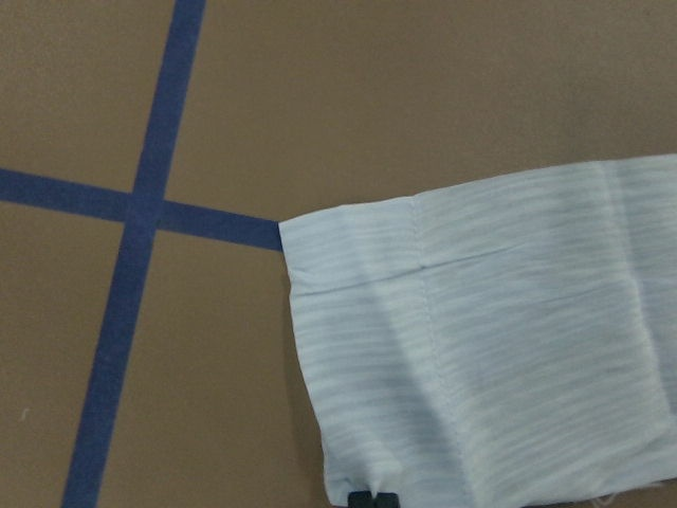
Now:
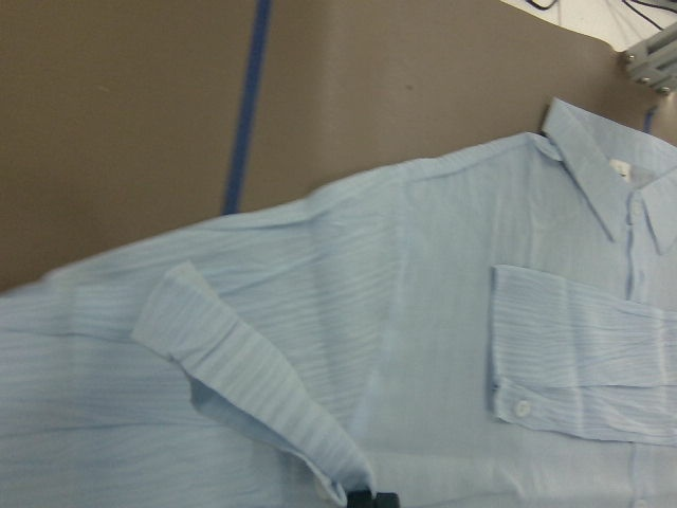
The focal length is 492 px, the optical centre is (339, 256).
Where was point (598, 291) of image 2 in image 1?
out of view
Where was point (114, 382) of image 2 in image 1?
out of view
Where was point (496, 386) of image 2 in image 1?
out of view
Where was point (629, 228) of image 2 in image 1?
out of view
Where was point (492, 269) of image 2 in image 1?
out of view
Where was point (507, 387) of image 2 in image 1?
out of view
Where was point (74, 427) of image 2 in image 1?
out of view
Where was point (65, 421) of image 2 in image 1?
out of view
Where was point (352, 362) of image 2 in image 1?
out of view
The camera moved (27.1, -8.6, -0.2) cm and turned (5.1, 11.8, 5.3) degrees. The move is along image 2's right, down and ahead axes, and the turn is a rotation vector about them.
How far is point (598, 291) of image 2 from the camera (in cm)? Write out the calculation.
In image 1: out of view, so can't triangulate
Depth ≈ 41.2 cm
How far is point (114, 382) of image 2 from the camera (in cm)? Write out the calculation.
In image 1: out of view, so can't triangulate
Depth ≈ 25.0 cm
